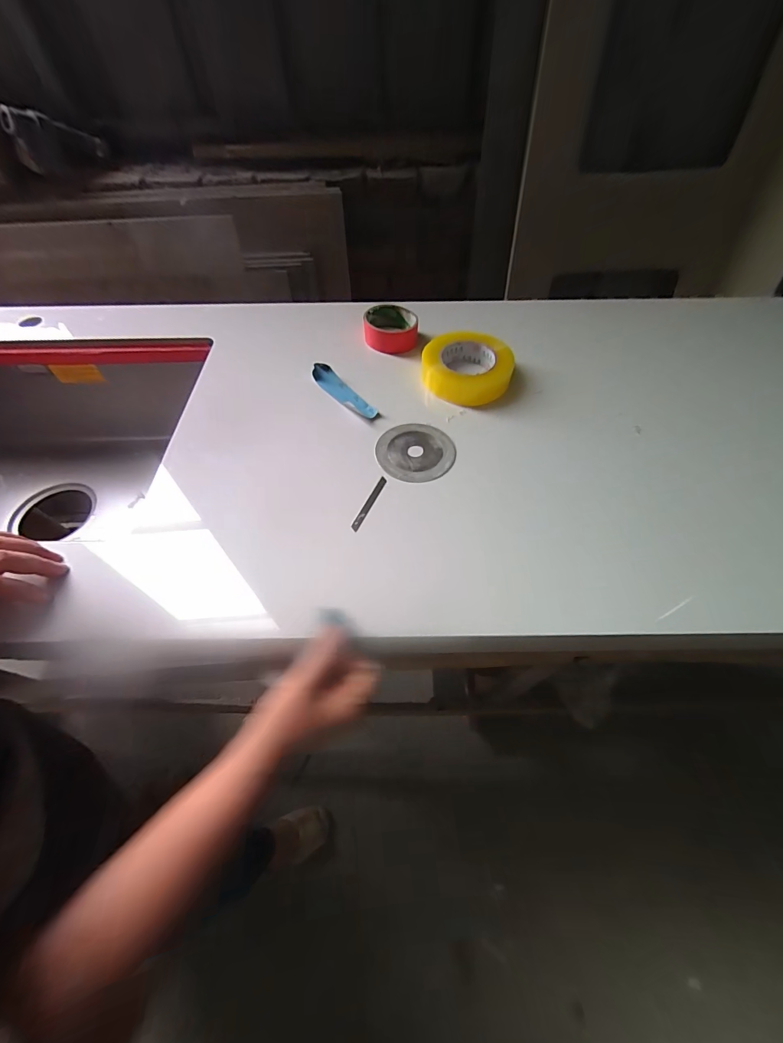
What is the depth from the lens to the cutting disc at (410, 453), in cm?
48.5
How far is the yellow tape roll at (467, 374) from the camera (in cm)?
55.9
